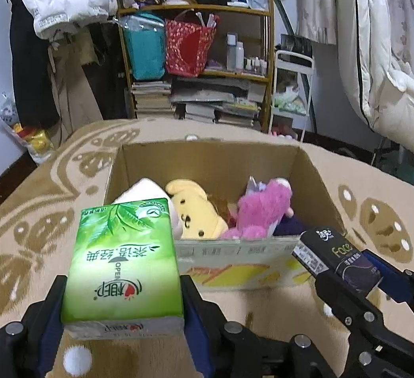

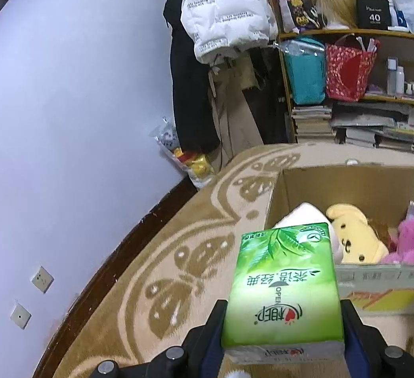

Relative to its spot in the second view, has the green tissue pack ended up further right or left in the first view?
left
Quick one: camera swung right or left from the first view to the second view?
left
